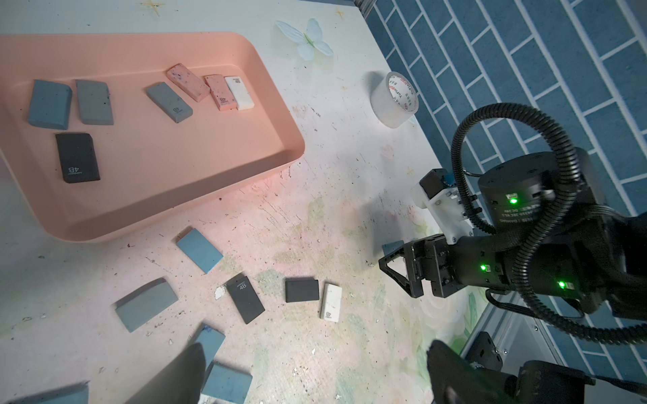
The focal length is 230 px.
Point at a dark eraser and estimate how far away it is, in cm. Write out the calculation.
Location: (79, 169)
Endpoints: (73, 132), (82, 182)
Size in pixels = √((82 - 73)² + (182 - 132)²) = 51 px
Actual size ≈ 4.9 cm
Depth = focal length × actual size / size in pixels = 230 × 4.9 / 51 = 22.1 cm
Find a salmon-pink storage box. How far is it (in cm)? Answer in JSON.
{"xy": [167, 164], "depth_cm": 26.3}
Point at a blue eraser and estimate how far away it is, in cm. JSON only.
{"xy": [50, 103], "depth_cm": 22.3}
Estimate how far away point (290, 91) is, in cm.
38.3
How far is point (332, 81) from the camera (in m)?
0.44
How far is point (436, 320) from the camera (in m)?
0.40
